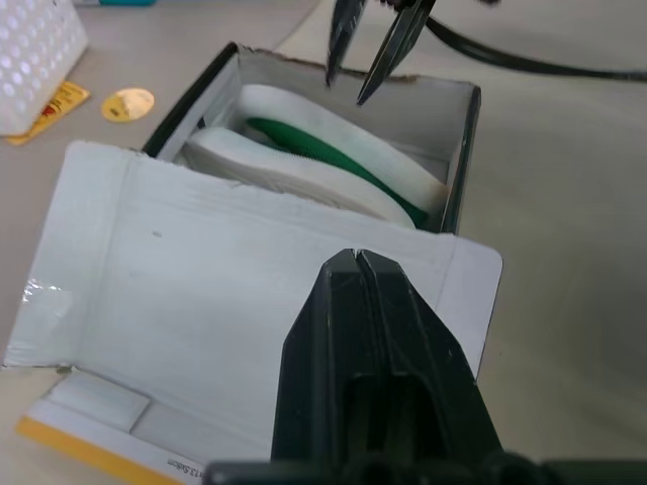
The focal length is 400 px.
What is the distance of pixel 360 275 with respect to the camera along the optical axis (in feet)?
0.250

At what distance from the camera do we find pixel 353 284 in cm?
7.3

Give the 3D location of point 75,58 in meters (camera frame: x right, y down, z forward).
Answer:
(-0.230, -0.172, 0.365)

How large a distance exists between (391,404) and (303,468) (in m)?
0.016

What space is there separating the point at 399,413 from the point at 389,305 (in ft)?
0.056

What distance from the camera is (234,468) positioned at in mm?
52

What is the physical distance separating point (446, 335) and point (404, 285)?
0.012 meters

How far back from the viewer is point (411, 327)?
0.065 metres

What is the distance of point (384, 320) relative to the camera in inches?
2.55

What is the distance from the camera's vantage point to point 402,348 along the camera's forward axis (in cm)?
6.1

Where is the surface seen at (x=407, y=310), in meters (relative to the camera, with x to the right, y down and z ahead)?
(0.014, 0.011, 0.068)

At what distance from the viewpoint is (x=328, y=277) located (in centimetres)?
7.5

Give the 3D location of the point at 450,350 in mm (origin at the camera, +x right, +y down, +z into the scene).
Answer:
(20, 17, 63)

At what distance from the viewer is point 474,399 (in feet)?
0.196

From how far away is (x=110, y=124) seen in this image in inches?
13.13

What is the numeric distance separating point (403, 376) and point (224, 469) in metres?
0.028
